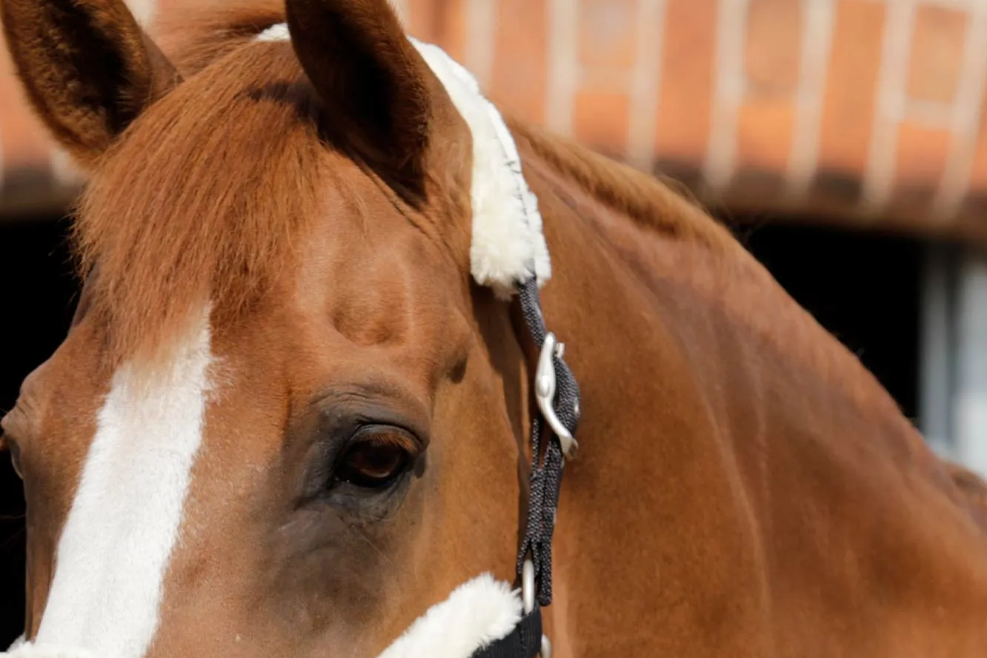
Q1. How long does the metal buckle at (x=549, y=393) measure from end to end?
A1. 6.6 centimetres.

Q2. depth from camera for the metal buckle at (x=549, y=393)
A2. 146.7 centimetres.

